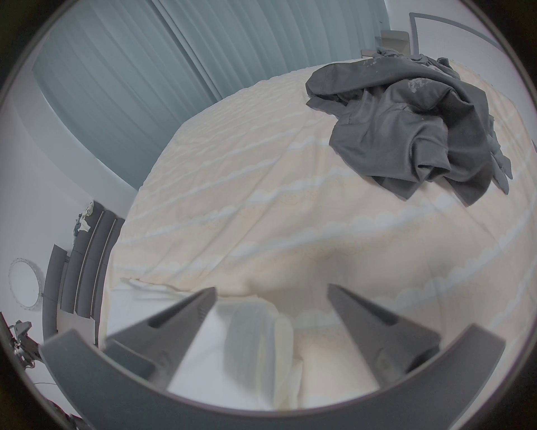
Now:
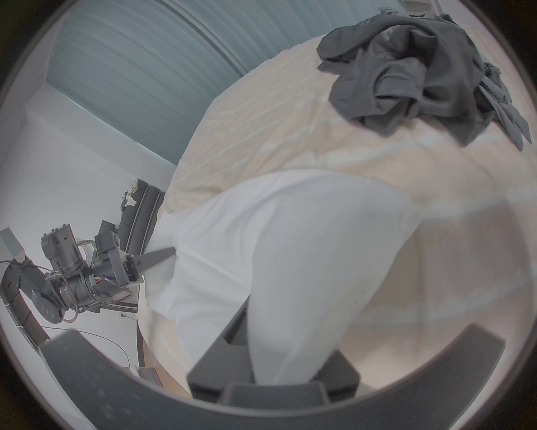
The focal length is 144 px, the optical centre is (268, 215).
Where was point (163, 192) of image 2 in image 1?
[119, 219]
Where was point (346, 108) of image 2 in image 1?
[361, 161]
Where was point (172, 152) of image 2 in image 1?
[133, 175]
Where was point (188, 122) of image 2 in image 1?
[154, 143]
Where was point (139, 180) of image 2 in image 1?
[95, 202]
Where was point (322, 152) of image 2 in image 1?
[340, 216]
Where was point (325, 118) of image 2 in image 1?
[333, 168]
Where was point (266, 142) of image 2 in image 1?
[257, 189]
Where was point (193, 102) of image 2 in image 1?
[162, 123]
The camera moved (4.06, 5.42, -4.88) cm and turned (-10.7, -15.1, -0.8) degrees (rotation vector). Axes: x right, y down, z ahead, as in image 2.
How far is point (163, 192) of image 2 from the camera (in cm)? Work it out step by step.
Match in image 1: (119, 219)
Lens distortion: too large to triangulate
Estimated depth ≈ 172.4 cm
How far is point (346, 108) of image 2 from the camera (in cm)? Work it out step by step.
Match in image 1: (361, 161)
Lens distortion: too large to triangulate
Estimated depth ≈ 14.7 cm
